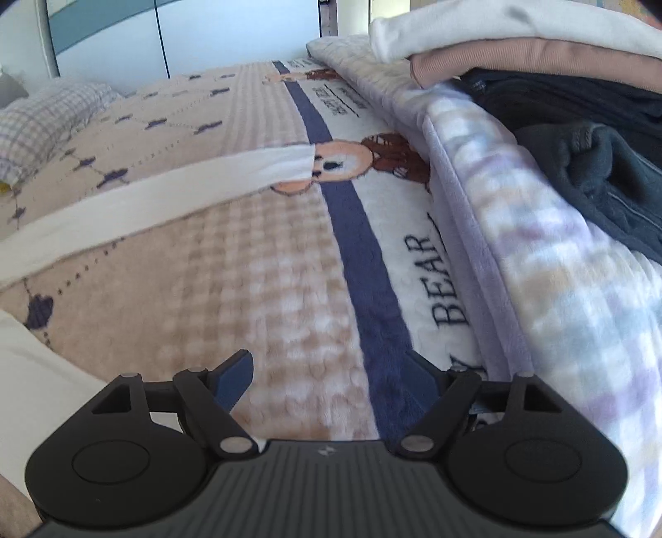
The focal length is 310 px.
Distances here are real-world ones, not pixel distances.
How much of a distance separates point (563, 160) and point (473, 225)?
7.7 cm

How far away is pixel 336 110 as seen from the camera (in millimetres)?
514

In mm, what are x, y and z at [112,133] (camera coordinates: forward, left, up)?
(619, 584, 402)

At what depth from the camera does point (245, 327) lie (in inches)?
8.57

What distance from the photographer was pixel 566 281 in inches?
4.85

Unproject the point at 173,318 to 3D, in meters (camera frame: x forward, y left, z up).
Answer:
(0.225, 0.123, -0.031)

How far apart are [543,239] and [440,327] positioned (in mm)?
96

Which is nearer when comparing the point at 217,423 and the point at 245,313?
the point at 217,423

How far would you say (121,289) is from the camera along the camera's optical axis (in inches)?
9.75

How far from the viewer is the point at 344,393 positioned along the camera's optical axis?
183 millimetres

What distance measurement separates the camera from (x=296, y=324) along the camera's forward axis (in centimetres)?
21.8

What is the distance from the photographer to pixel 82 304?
0.777 ft

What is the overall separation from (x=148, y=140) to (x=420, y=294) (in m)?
0.615

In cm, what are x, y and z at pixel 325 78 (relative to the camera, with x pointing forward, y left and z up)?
(72.5, 0.2, 56.5)

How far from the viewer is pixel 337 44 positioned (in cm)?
71.3

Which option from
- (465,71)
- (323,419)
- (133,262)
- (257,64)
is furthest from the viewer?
(257,64)

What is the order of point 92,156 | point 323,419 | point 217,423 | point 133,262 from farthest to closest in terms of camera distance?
point 92,156
point 133,262
point 323,419
point 217,423

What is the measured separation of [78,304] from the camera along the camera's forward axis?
9.30 inches

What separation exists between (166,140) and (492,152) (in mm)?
572

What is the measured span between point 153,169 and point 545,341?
0.527 m

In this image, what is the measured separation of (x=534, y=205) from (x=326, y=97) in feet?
1.887

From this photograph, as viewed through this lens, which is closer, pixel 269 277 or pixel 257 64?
pixel 269 277

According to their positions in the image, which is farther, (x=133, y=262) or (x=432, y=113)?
(x=133, y=262)
